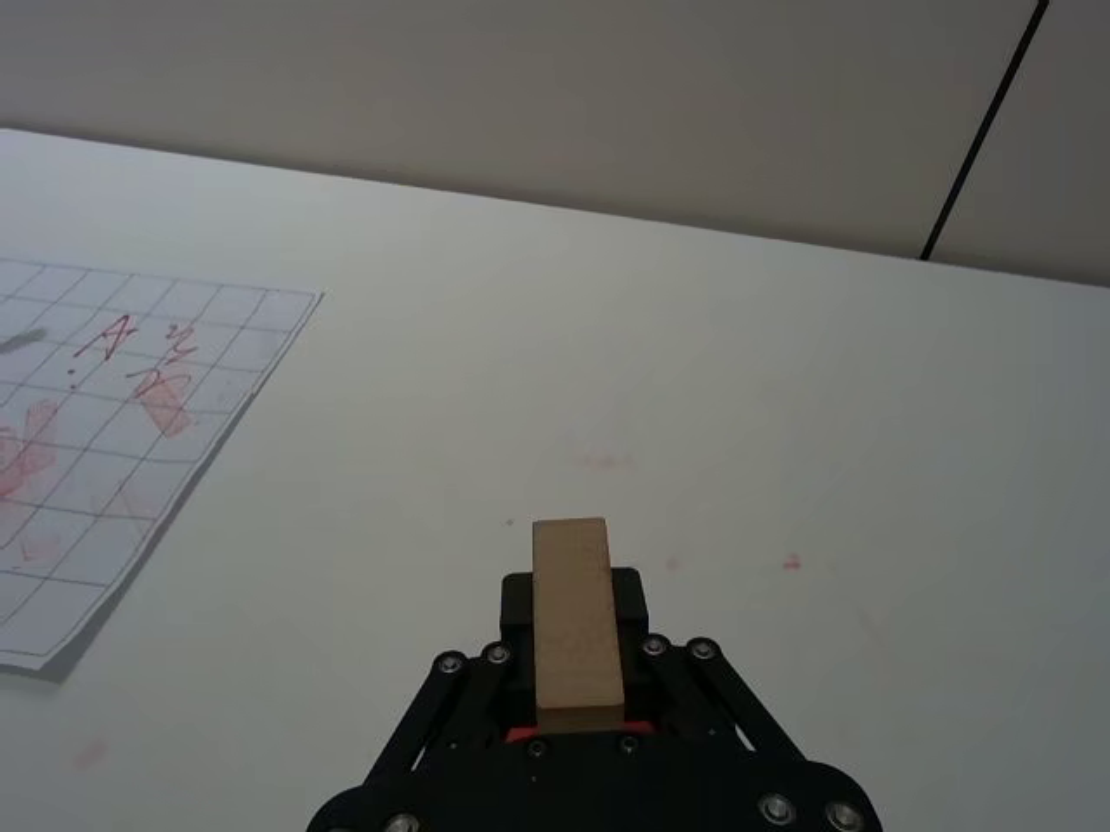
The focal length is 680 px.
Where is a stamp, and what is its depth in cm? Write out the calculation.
Position in the image: (576, 614)
Opposite edges: (533, 627), (618, 623)
Size in the image = √((618 − 533)² + (627 − 623)²) = 85 px
Real size ≈ 1.8 cm
Distance = focal length × real size / size in the image = 680 × 1.8 / 85 = 14.4 cm
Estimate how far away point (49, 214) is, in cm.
40.2
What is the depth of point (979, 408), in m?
0.327
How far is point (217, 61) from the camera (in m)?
0.412
